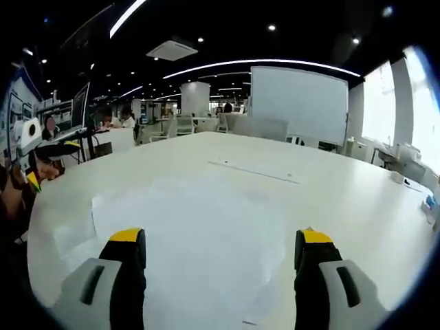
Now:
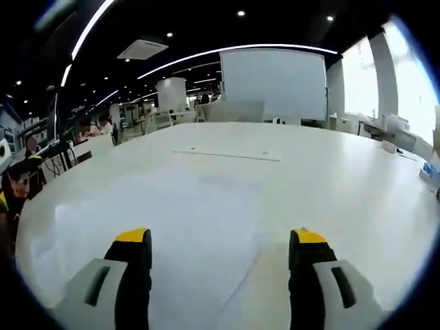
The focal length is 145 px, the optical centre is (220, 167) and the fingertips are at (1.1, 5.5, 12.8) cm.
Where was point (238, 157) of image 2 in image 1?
[262, 175]
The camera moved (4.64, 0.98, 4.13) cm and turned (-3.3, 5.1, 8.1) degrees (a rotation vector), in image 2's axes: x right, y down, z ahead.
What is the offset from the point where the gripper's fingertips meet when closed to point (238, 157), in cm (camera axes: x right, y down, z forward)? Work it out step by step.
In image 1: (262, 175)
Lens distortion: too large to triangulate
Depth by eye ≈ 33.2 cm
Right of the camera = (x − centre x) × depth ÷ focal length = (238 − 220) × 33.2 ÷ 145 = 4.1 cm
Down from the camera = (y − centre y) × depth ÷ focal length = (157 − 167) × 33.2 ÷ 145 = -2.3 cm
From the fingertips = (right, down, depth) − fingertips = (4.1, -2.3, 33.2) − (1.1, 5.5, 12.8) = (3.0, -7.8, 20.4) cm
If I closed now, would that point be between the fingertips? no
